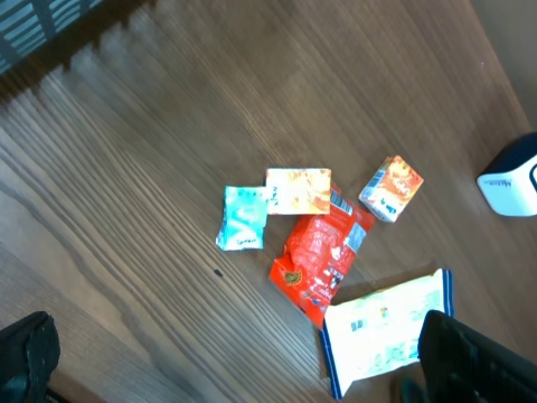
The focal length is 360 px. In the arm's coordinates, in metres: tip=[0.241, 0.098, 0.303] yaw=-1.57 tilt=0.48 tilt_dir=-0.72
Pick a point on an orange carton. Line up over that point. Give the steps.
Orange carton: at (388, 191)
Where the gripper would land: (143, 204)
Error right in the picture ~ 0.304 m
Error up in the picture ~ 0.011 m
Picture right, in the arm's axes = (cos(yaw), sin(yaw)) = (cos(-1.57), sin(-1.57)) = (0.001, -1.000)
Picture up, in the arm's axes = (-sin(yaw), cos(yaw)) = (1.000, 0.001)
Move = error right * picture right + error up * picture up = 0.304 * (0.001, -1.000) + 0.011 * (1.000, 0.001) = (0.011, -0.304) m
Goal = tip + move = (0.241, 0.098) + (0.011, -0.304) = (0.252, -0.206) m
Distance to move = sqrt(0.011**2 + (-0.304)**2) = 0.304 m
Already lined up (within 0.02 m)? 0.304 >= 0.02, so no
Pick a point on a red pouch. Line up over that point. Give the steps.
Red pouch: at (311, 268)
Where the gripper would land: (143, 204)
Error right in the picture ~ 0.189 m
Error up in the picture ~ -0.077 m
Picture right, in the arm's axes = (cos(yaw), sin(yaw)) = (cos(-1.57), sin(-1.57)) = (0.001, -1.000)
Picture up, in the arm's axes = (-sin(yaw), cos(yaw)) = (1.000, 0.001)
Move = error right * picture right + error up * picture up = 0.189 * (0.001, -1.000) + (-0.077) * (1.000, 0.001) = (-0.077, -0.189) m
Goal = tip + move = (0.241, 0.098) + (-0.077, -0.189) = (0.164, -0.091) m
Distance to move = sqrt((-0.077)**2 + (-0.189)**2) = 0.204 m
Already lined up (within 0.02 m)? 0.204 >= 0.02, so no
